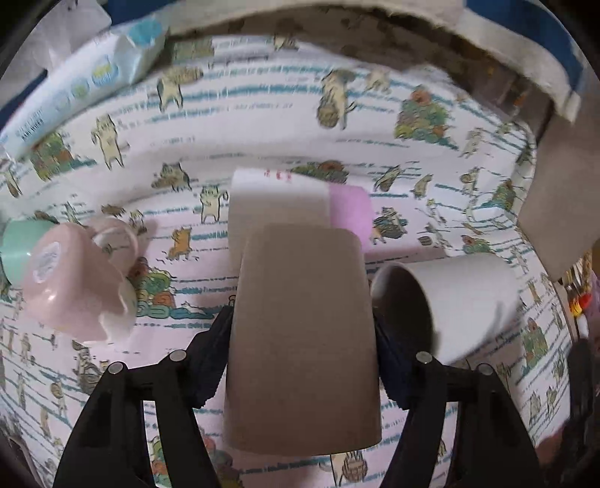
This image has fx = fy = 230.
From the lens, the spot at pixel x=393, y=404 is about 13.9 centimetres away.
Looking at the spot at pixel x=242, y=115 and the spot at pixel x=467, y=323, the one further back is the spot at pixel x=242, y=115.
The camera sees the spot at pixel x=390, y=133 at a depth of 19.0 centimetres.
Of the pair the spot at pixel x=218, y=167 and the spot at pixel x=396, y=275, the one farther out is the spot at pixel x=218, y=167.
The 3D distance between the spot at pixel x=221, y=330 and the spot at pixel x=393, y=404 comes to 14.5 centimetres.
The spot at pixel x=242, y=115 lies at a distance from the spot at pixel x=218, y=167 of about 5.7 centimetres.
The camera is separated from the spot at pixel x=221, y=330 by 8.9 centimetres.
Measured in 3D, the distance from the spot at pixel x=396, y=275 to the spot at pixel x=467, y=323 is 6.2 centimetres.
